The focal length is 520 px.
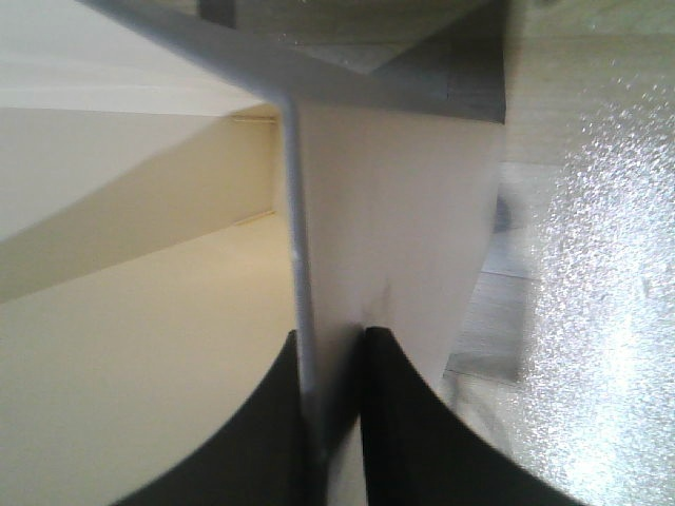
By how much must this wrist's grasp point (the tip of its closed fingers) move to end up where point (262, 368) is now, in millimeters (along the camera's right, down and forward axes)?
(-54, 65, 249)

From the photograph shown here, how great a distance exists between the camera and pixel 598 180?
54.5 cm

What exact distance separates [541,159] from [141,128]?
0.40 m

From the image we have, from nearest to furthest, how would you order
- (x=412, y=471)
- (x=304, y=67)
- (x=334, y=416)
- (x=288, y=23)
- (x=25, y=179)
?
(x=412, y=471), (x=334, y=416), (x=304, y=67), (x=25, y=179), (x=288, y=23)

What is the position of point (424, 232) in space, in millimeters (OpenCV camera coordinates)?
(27, -1, 161)

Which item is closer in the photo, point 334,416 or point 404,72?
point 334,416

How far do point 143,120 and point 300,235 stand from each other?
35.1 cm

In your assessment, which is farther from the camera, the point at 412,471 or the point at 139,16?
the point at 139,16

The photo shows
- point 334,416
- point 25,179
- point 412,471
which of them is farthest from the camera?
point 25,179

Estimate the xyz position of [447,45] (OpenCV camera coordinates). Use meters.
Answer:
(0.123, -0.212, 0.589)

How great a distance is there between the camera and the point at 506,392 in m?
0.61

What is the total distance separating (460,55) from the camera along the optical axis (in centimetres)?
58.5

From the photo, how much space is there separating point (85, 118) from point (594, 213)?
0.48 metres

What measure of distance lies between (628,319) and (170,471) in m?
0.58

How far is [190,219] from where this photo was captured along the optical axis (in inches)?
18.84

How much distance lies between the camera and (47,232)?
0.36 metres

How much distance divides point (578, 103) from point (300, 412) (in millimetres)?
550

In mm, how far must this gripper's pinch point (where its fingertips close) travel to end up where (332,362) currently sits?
25

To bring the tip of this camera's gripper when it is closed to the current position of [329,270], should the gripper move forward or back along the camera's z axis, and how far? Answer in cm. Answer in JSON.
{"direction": "back", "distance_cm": 2.8}

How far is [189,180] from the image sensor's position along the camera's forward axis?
18.33 inches

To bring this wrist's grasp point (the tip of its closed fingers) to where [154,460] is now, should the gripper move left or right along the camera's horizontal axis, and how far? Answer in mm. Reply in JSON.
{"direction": "left", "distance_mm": 85}

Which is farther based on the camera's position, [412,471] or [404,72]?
[404,72]

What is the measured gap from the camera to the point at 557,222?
566mm

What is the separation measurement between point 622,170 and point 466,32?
220 mm

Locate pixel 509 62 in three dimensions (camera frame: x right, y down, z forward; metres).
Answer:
(0.185, -0.185, 0.565)

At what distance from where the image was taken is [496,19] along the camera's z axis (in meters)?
0.56

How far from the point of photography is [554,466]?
23.72 inches
